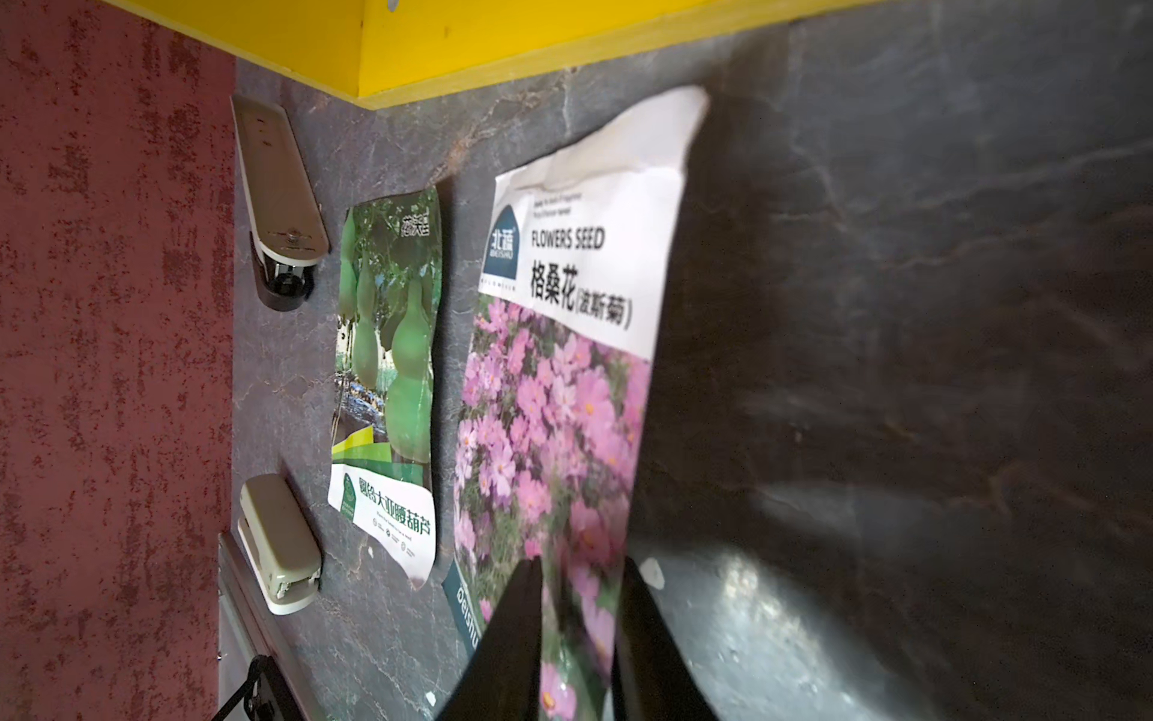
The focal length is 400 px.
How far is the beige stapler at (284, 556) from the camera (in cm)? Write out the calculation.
True size ≈ 10.5 cm
Opposite edges: (251, 478), (305, 606)
Size in pixels = √((305 - 251)² + (606 - 478)²) = 139 px
Distance from the camera = focal length · true size / size in pixels = 400 · 10.5 / 139 = 30.2 cm
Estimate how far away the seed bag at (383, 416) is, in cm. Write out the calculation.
True size ≈ 17.4 cm
Opposite edges: (381, 543), (389, 197)
Size in pixels = √((389 - 381)² + (543 - 197)²) = 346 px
Distance from the camera = focal length · true size / size in pixels = 400 · 17.4 / 346 = 20.1 cm
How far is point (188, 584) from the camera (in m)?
0.50
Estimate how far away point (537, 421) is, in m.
0.10
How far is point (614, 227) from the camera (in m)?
0.08
